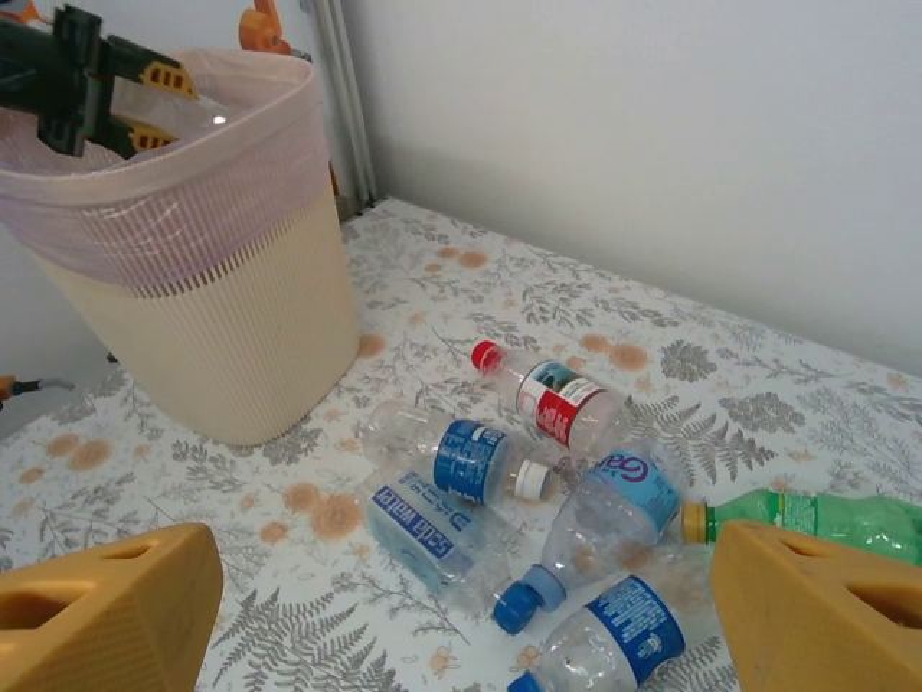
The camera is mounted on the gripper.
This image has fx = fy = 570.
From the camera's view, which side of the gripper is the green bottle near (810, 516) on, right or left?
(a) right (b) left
(a)
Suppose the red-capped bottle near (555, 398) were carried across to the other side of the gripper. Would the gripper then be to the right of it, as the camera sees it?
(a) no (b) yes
(b)
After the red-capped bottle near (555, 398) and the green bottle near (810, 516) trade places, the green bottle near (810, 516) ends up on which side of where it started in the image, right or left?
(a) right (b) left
(b)
